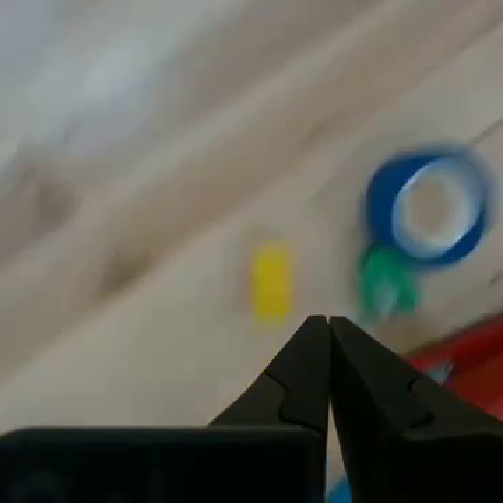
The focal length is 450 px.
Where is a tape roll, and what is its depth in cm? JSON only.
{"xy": [429, 203], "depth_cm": 23.4}
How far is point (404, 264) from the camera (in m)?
0.24
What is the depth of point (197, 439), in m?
0.04
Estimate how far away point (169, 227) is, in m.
0.23
